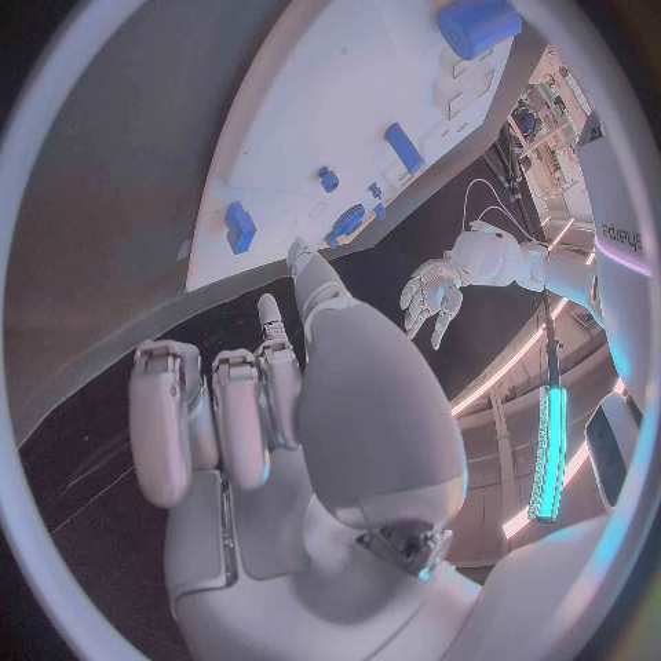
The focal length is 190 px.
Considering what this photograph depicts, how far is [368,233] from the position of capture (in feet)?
1.755

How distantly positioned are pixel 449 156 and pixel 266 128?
44.2 cm

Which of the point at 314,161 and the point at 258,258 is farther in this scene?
the point at 258,258

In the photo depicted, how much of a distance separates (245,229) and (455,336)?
1360 mm

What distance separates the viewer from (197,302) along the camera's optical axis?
19.6cm

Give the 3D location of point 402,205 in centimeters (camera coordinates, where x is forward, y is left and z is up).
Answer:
(47.9, -23.2, 29.6)

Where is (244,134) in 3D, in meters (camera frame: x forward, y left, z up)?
(0.066, 0.039, 0.076)

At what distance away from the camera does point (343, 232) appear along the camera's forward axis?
295 mm

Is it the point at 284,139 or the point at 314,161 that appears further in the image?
the point at 314,161

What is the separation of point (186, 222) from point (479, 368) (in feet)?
5.249

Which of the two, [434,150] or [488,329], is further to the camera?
[488,329]

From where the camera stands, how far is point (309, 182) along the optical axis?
0.431 feet

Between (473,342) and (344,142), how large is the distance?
55.35 inches

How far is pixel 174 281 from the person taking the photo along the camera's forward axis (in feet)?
0.443

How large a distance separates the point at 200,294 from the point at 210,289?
0.013m

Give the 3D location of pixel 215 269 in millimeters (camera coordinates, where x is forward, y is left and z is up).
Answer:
(166, 110, 50)

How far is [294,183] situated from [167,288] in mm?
135

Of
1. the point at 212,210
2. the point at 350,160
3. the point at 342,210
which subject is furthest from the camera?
the point at 342,210

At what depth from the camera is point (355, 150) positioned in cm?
12.5

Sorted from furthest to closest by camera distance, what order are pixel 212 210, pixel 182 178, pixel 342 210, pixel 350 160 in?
pixel 342 210 → pixel 350 160 → pixel 212 210 → pixel 182 178

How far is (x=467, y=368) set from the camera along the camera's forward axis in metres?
1.102

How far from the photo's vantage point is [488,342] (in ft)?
3.371

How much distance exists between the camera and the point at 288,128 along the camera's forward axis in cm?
7.5
